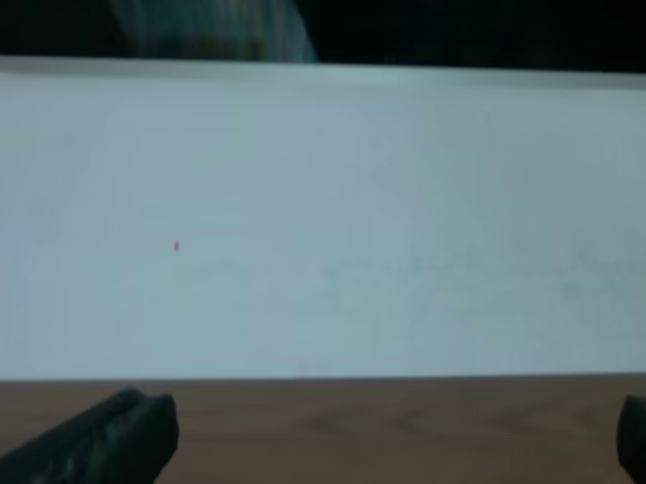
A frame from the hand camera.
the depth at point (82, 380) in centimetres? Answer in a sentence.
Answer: The distance from the camera to point (82, 380) is 67.7 centimeters.
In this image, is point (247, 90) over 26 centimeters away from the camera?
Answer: yep
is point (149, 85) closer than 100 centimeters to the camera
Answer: yep
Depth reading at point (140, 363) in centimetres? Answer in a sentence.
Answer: Point (140, 363) lies at roughly 67.0 centimeters from the camera.
